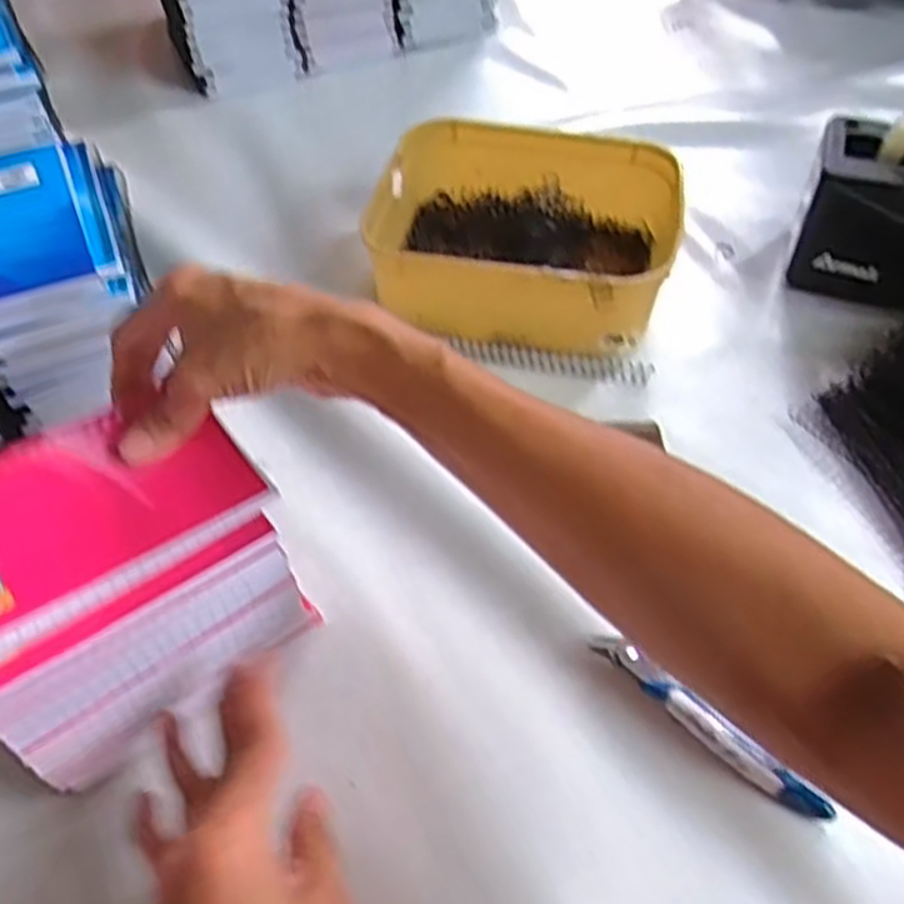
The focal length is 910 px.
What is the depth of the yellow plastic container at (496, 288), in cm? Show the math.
Edges: (360, 229), (684, 229)
Physical span ≈ 21.6 cm
Span in the image = 684 − 360 = 324 px
Depth = focal length × physical span / span in the image = 910 × 21.6 / 324 = 60.7 cm
